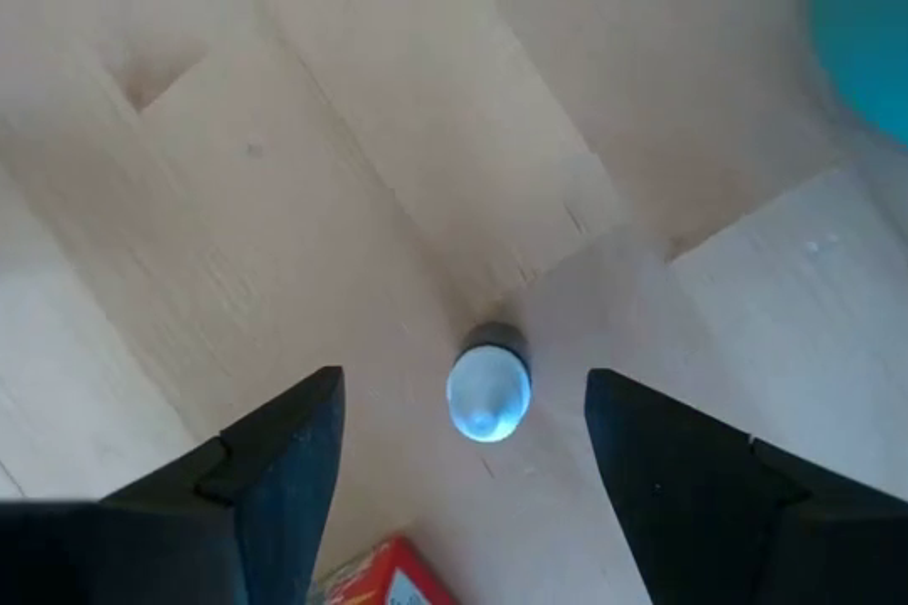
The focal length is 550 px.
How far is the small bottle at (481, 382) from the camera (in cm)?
11.4
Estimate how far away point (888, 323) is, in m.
0.130
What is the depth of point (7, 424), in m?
0.179
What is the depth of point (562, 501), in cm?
15.1
